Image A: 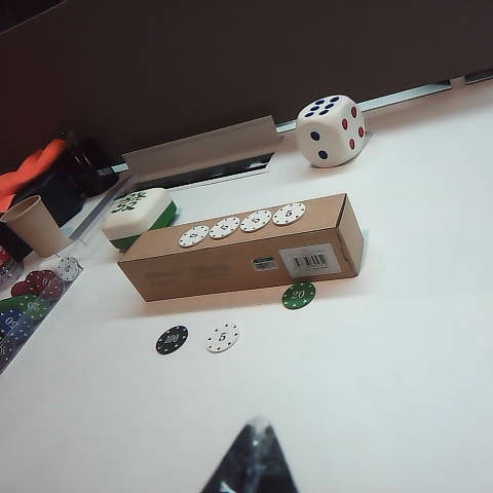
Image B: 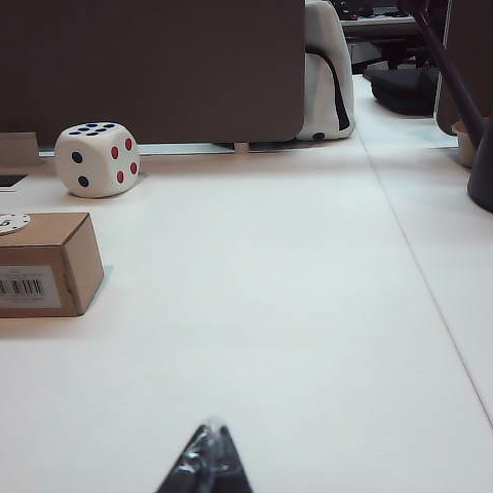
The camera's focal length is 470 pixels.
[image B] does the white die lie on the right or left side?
Left.
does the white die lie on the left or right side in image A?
Right.
